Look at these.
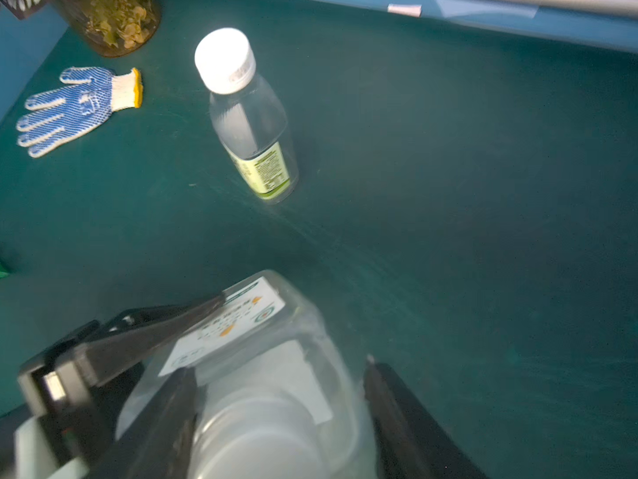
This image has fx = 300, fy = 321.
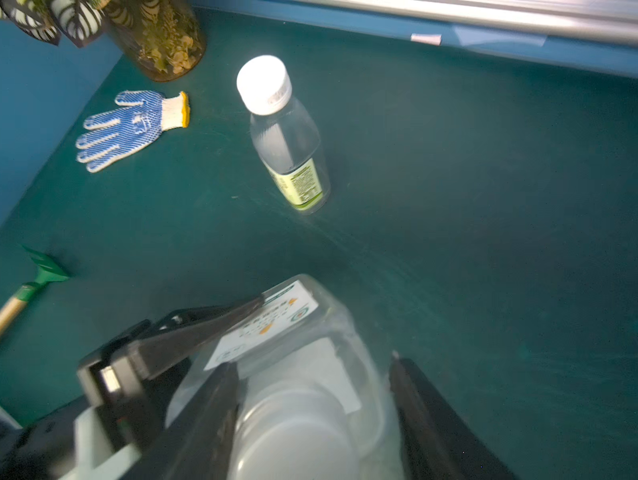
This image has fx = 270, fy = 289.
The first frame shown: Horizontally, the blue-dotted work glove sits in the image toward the left.
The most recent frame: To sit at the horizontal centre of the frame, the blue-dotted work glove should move right.
